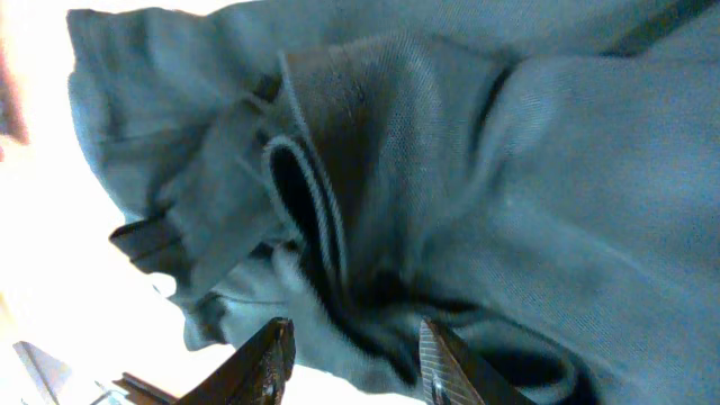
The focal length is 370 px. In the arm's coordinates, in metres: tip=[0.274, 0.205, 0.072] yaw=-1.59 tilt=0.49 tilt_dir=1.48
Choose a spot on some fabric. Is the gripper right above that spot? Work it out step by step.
Fabric: pixel (388, 162)
Where the gripper would land: (430, 237)
Gap right in the image ≈ -0.016 m
Gap up in the image ≈ 0.031 m
Image right, in the arm's axes = (cos(yaw), sin(yaw)) = (cos(-1.59), sin(-1.59)) = (-0.019, -1.000)
Image up, in the arm's axes = (-sin(yaw), cos(yaw)) = (1.000, -0.019)
Move = gap right · image right + gap up · image up = -0.016 · (-0.019, -1.000) + 0.031 · (1.000, -0.019) = (0.031, 0.015) m
Goal = tip + move = (0.274, 0.205) + (0.031, 0.015) = (0.305, 0.220) m
Distance to move = √(0.031² + 0.015²) = 0.034 m
Lined up (within 0.02 m)? 0.034 ≥ 0.02, so no
